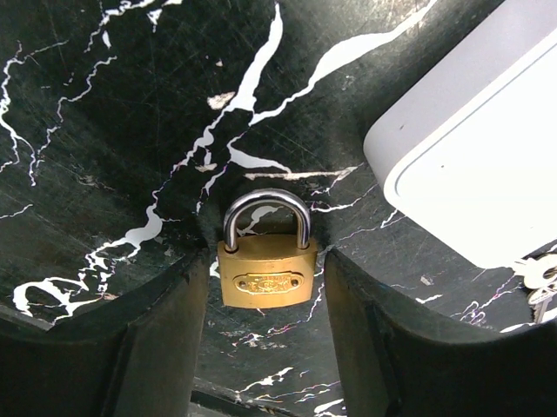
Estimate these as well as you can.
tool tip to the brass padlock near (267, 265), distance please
12 millimeters
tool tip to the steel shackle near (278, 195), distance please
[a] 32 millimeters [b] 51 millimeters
a
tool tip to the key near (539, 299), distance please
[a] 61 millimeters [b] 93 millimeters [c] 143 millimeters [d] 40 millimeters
c
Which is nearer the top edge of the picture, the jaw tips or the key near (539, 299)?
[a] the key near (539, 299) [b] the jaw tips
b
